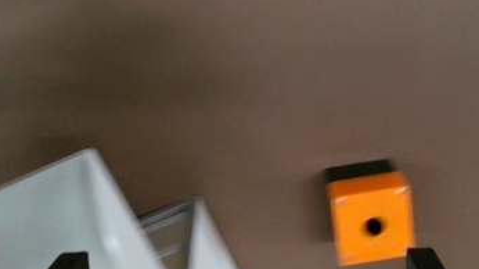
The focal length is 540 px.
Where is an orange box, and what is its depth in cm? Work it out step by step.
Position in the image: (368, 193)
Edge pixels: (364, 162), (378, 259)
Apparent size = √((378 - 364)² + (259 - 162)²) = 98 px
Actual size ≈ 9.7 cm
Distance from the camera = focal length × actual size / apparent size = 540 × 9.7 / 98 = 53.4 cm
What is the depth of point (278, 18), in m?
0.53
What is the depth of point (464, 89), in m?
0.56
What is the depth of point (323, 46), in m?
0.54
